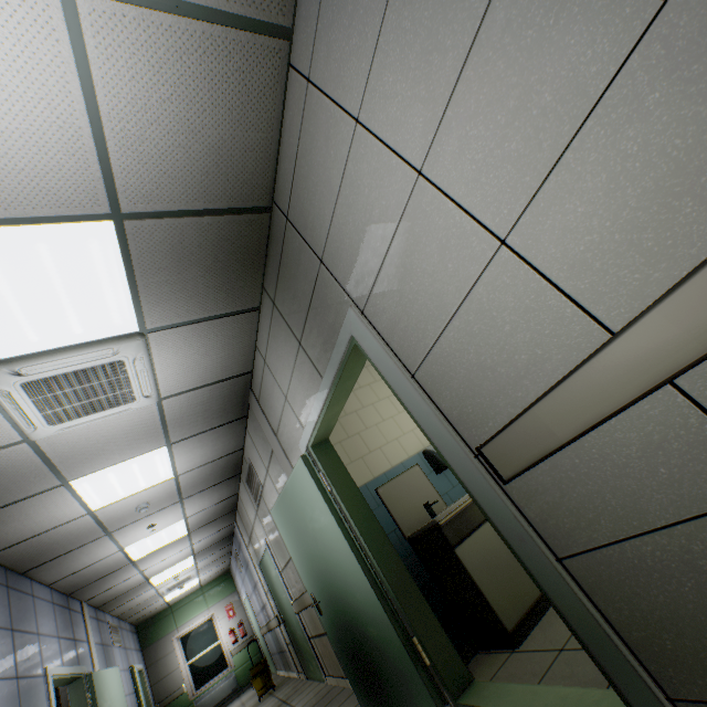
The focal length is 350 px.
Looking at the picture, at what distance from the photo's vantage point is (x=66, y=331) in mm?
2447

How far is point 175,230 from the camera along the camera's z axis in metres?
2.33

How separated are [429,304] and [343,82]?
1146 millimetres

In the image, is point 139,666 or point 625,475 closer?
point 625,475

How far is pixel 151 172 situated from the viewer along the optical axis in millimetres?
2006

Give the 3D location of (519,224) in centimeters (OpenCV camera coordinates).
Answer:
(56, -44, 120)

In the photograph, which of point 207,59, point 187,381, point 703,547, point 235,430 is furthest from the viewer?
point 235,430

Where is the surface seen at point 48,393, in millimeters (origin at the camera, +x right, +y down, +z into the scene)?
(-2314, 305, 2678)

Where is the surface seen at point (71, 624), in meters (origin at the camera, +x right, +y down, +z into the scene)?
(-4.68, 4.50, 5.86)

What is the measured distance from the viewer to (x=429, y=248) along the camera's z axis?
154 centimetres

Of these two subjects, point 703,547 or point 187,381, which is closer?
point 703,547

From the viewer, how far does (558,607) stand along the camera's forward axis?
146 centimetres

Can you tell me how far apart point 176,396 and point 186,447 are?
48.2 inches

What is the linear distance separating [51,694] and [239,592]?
349 inches

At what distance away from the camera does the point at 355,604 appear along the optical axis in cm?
302

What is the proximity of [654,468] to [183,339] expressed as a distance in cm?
318

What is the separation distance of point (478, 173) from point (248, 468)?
5517 mm

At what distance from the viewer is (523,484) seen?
147 centimetres

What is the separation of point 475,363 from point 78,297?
2.49 m

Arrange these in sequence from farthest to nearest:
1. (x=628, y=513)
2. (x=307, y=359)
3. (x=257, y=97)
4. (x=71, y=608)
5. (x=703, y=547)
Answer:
(x=71, y=608), (x=307, y=359), (x=257, y=97), (x=628, y=513), (x=703, y=547)

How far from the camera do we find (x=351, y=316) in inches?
82.9

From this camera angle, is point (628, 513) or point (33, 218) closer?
point (628, 513)

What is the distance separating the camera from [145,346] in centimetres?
288
